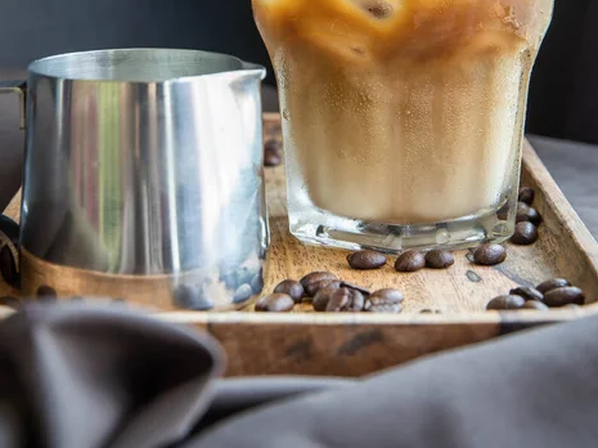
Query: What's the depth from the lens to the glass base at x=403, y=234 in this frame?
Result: 48 centimetres.
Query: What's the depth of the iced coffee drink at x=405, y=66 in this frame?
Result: 47 centimetres.
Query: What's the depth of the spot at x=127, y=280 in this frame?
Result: 42 centimetres.
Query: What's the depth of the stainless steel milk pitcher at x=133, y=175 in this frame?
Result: 42 centimetres.
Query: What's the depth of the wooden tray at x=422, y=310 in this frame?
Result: 43 centimetres.
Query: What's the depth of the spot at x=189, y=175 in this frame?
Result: 42 centimetres.
